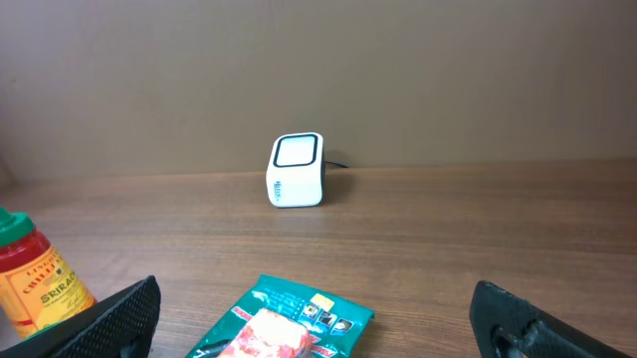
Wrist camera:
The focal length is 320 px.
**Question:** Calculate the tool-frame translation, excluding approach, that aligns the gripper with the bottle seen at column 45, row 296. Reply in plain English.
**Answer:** It's 22.9 cm left and 13.2 cm down.

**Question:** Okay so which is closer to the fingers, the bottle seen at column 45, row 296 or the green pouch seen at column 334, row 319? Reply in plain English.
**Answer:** The answer is the green pouch.

